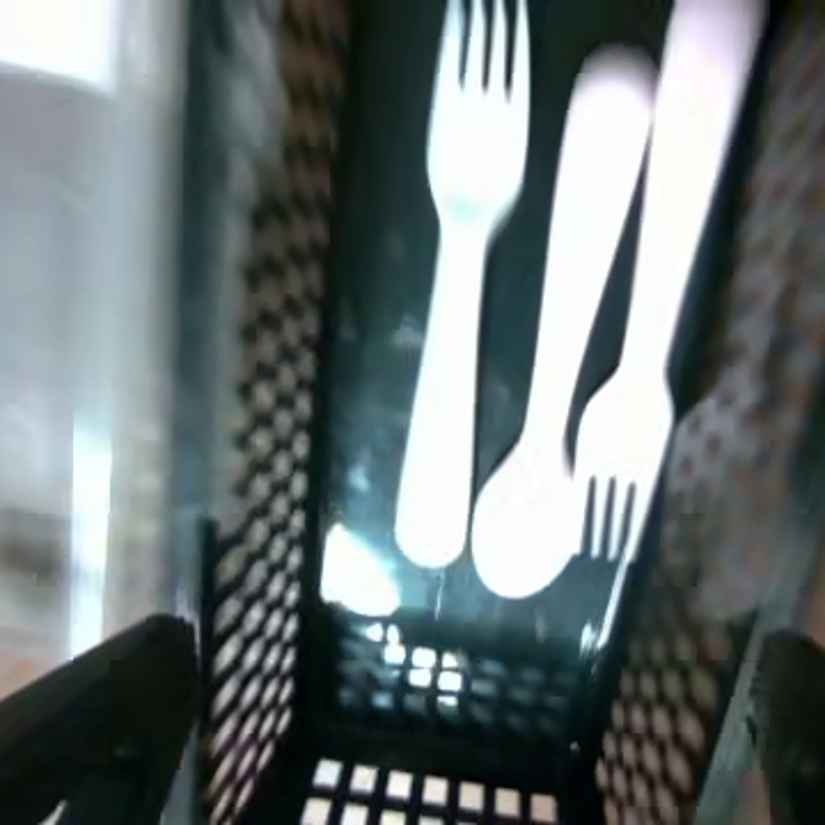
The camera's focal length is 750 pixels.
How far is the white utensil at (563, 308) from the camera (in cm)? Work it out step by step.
True span ≈ 15.9 cm
Edge pixels: (514, 596), (608, 49)
Span in the image = √((608 − 514)² + (596 − 49)²) = 555 px
Depth = focal length × true span ÷ span in the image = 750 × 15.9 ÷ 555 = 21.5 cm
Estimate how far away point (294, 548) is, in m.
0.220
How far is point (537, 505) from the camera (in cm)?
22.5
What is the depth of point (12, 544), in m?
0.254
